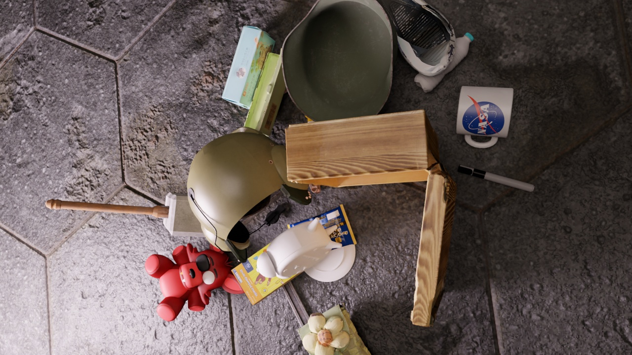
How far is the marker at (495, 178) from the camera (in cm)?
87.4
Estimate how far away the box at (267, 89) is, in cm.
100.3
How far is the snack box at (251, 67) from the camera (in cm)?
103.6
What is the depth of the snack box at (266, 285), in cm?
99.1
